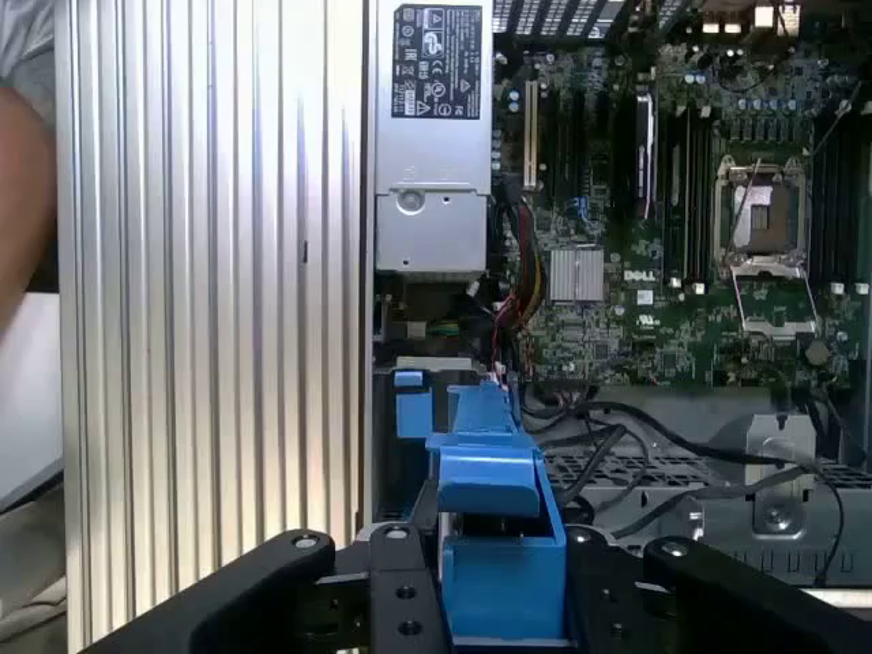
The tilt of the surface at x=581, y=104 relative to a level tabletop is 1 degree.
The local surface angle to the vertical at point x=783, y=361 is 90 degrees.
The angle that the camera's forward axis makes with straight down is 0 degrees.
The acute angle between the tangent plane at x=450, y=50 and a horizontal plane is 2 degrees.
